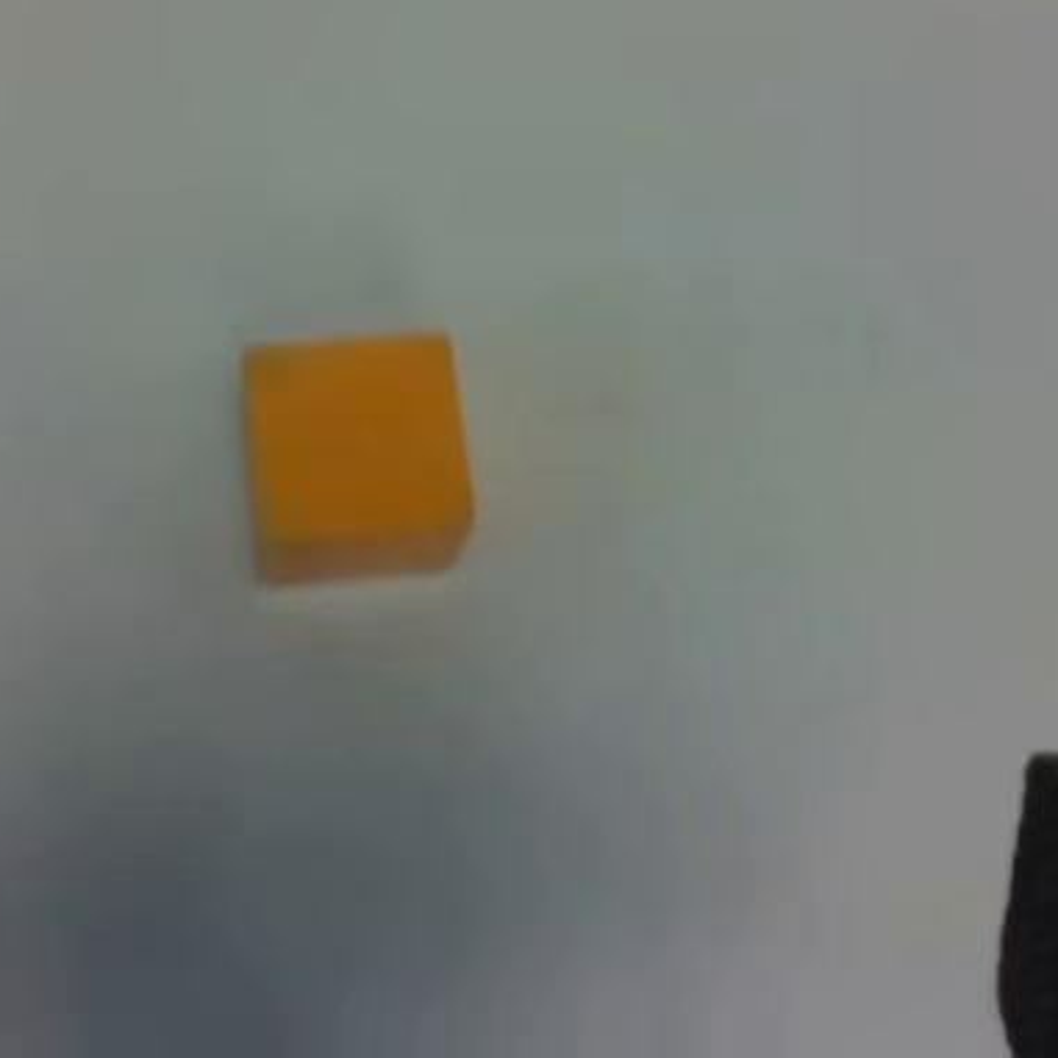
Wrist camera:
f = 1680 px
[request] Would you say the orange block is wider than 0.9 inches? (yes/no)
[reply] Yes.
